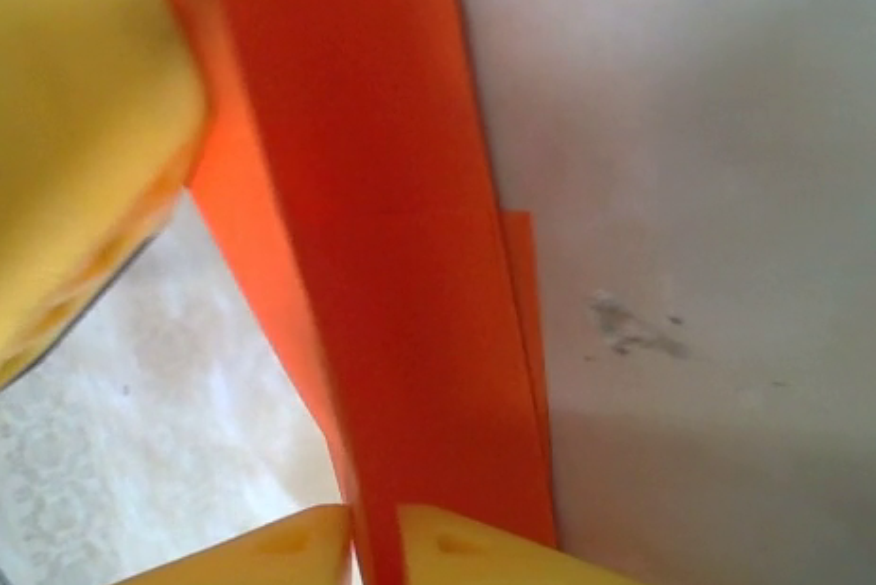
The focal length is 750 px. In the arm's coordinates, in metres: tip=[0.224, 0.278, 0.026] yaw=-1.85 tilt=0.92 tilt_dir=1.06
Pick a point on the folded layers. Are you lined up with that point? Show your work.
Folded layers: at (371, 175)
Spot straight below the gripper: (376, 539)
Error right in the image ≈ -0.006 m
Error up in the image ≈ 0.045 m
Image right, in the arm's axes = (cos(yaw), sin(yaw)) = (cos(-1.85), sin(-1.85)) = (-0.276, -0.961)
Image up, in the arm's axes = (-sin(yaw), cos(yaw)) = (0.961, -0.276)
Move = error right × image right + error up × image up = -0.006 × (-0.276, -0.961) + 0.045 × (0.961, -0.276) = (0.045, -0.007) m
New position = tip + move = (0.224, 0.278) + (0.045, -0.007) = (0.269, 0.271) m
Distance to move = √(0.045² + (-0.007)²) = 0.046 m
Lined up (within 0.02 m)? 0.046 ≥ 0.02, so no
